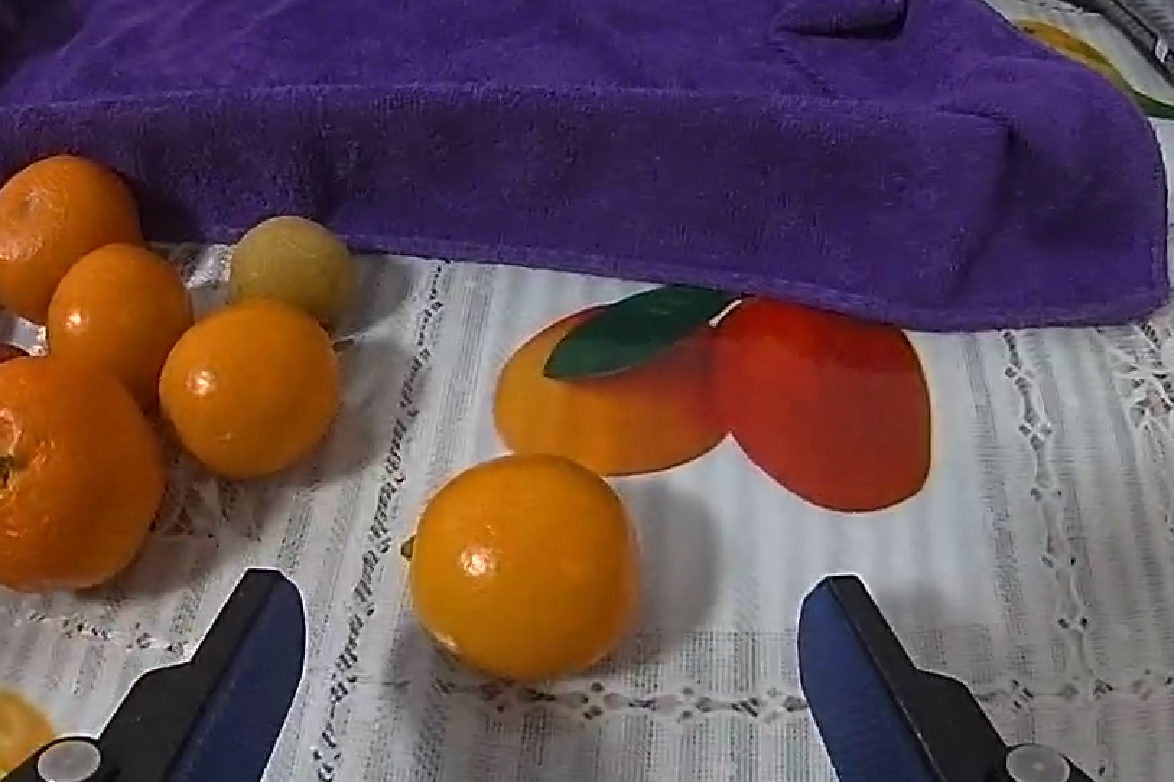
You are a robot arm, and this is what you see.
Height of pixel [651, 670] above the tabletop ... 0.0 cm
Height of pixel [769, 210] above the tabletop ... 1.9 cm
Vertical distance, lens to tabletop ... 13.4 cm
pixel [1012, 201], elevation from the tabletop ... 2.4 cm
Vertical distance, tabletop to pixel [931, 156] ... 3.3 cm
